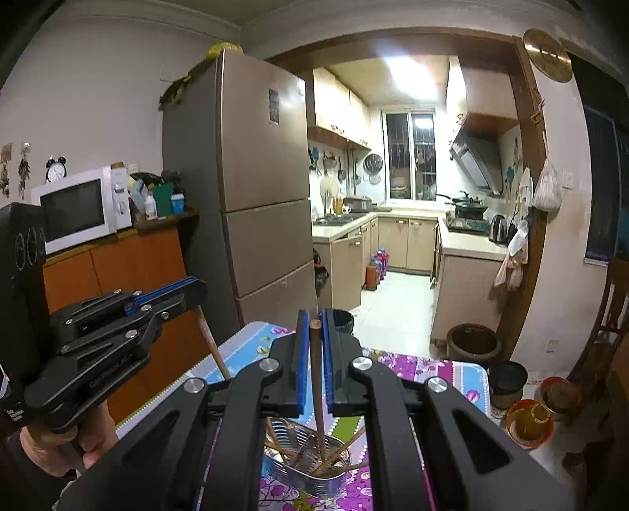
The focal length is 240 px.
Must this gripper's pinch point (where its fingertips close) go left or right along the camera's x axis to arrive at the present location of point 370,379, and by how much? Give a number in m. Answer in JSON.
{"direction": "right", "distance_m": 0.017}

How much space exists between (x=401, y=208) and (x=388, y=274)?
0.914 meters

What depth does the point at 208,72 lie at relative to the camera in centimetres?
70.5

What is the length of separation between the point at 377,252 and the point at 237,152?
2433mm

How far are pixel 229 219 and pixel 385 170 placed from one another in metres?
2.910

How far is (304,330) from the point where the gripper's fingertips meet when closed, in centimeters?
3.0

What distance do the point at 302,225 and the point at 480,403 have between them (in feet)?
3.579

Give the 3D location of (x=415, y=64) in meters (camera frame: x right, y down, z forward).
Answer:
(0.903, -1.773, 1.504)

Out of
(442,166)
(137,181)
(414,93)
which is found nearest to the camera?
(137,181)

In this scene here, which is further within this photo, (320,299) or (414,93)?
(414,93)

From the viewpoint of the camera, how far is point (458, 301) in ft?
4.628

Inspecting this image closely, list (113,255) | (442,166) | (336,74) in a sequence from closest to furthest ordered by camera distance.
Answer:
(113,255)
(336,74)
(442,166)

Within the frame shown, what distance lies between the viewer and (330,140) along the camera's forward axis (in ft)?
7.781

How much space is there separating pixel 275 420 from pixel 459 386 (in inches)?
17.63

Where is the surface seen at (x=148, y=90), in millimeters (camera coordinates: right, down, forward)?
(-927, -941, 840)

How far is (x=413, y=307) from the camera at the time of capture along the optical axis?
220.5 cm

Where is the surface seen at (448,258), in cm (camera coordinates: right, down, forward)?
(83.5, -1.2, 135.4)

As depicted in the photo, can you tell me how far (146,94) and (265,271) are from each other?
1.217m

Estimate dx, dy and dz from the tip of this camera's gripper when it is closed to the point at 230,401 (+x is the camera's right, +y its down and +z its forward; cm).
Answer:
(-2.6, 0.5, -7.0)

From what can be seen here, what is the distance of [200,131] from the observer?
813mm

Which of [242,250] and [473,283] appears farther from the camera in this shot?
[473,283]

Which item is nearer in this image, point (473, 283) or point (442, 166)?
point (473, 283)

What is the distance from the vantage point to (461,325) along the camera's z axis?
4.491ft

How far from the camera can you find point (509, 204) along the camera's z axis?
1.313m

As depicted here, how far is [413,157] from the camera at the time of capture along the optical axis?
117.88 inches

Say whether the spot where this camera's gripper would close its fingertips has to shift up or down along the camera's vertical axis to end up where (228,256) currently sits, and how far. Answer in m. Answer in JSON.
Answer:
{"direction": "up", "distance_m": 0.050}

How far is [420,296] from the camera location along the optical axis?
7.863ft
